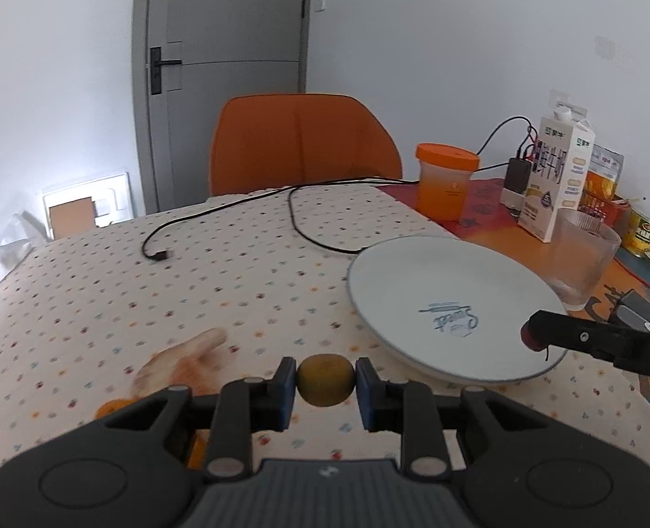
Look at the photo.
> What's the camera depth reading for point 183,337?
It's 26.7 cm away.
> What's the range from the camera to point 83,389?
It's roughly 20.5 cm from the lens.
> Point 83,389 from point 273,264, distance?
About 23.3 cm apart.
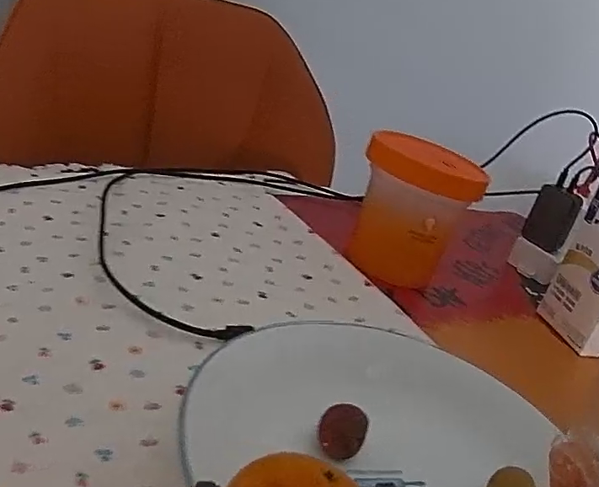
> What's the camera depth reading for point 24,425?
It's 24.8 cm away.
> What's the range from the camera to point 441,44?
It's roughly 103.0 cm from the lens.
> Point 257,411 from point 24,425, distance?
About 10.6 cm apart.
